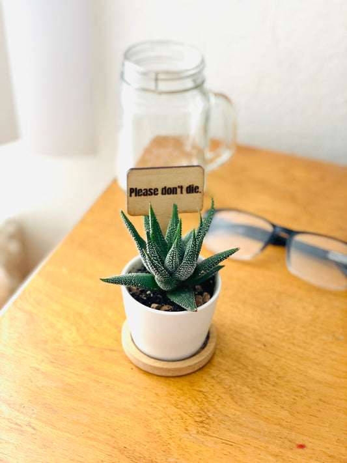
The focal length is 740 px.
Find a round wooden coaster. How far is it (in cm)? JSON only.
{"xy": [168, 365], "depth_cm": 48.7}
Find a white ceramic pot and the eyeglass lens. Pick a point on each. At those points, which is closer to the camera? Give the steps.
White ceramic pot: at (167, 324), depth ≈ 46.2 cm
Eyeglass lens: at (238, 233), depth ≈ 62.8 cm
Compare the depths: 46.2 < 62.8
Answer: white ceramic pot
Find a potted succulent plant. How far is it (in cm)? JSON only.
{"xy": [170, 287], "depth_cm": 46.5}
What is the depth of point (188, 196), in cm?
49.0
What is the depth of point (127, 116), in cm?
64.2
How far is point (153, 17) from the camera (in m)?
0.756
